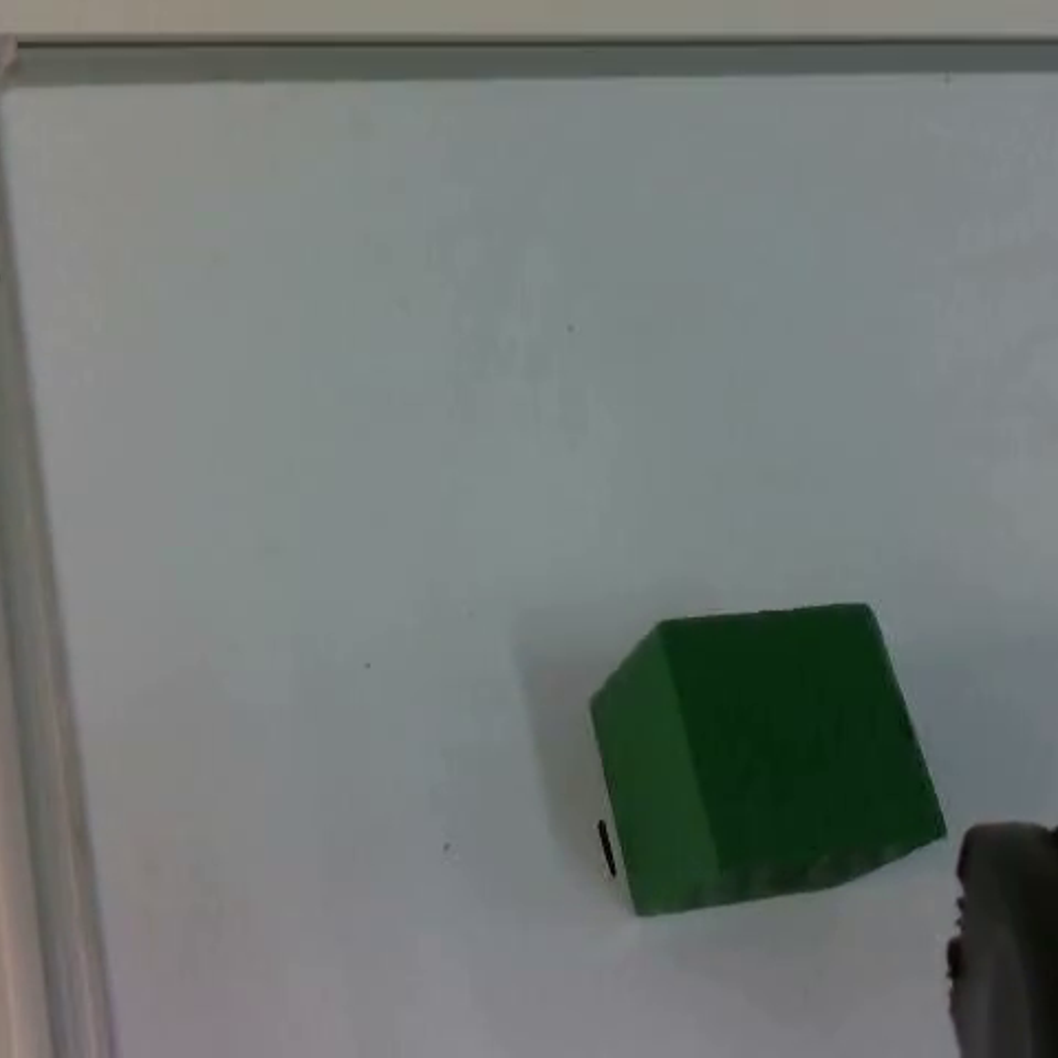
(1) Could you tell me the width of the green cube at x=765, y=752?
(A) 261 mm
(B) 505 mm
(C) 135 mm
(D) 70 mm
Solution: (D)
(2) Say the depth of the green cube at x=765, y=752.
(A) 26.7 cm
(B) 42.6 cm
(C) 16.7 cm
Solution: (A)
